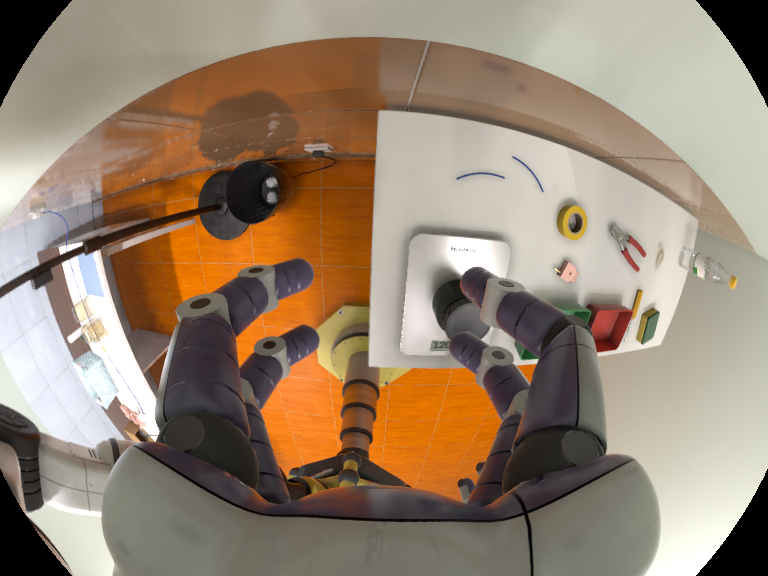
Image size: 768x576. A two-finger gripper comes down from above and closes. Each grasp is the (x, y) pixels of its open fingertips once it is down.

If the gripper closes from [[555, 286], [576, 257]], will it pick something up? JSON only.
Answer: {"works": true}

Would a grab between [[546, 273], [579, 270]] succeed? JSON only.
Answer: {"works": true}

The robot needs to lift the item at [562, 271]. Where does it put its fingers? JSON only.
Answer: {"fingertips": [[556, 282], [571, 258]]}

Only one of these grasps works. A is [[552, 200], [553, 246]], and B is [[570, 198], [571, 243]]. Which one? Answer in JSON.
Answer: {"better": "B", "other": "misses"}

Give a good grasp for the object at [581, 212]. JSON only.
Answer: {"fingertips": [[565, 243], [574, 199]]}

